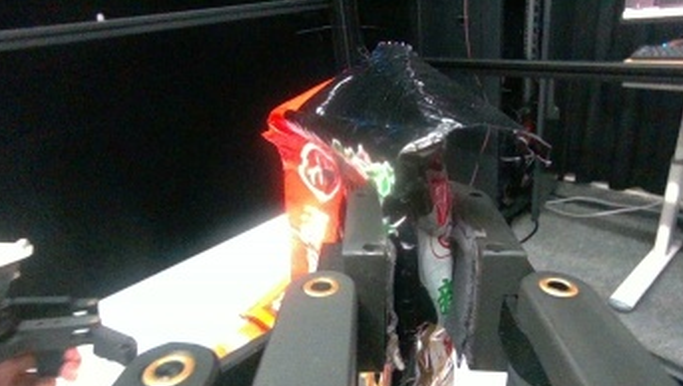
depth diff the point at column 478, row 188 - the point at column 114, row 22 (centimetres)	63.8
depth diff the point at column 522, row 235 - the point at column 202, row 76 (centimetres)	48.2
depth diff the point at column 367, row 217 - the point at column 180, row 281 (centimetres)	-57.6
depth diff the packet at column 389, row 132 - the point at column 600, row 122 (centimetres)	-185.1
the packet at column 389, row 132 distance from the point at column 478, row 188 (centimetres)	170.6
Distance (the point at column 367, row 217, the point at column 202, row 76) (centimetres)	132.2
